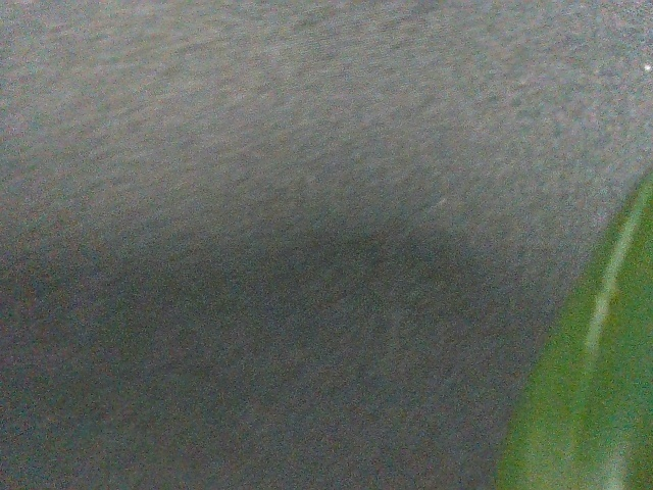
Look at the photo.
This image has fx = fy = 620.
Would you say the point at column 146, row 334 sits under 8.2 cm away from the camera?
no
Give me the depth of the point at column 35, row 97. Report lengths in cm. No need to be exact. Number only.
10
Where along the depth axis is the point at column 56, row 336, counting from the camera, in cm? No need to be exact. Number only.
11
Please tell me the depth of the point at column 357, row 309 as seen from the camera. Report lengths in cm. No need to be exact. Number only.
10
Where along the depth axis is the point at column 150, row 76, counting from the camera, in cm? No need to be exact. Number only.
10
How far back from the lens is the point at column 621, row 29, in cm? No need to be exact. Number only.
10
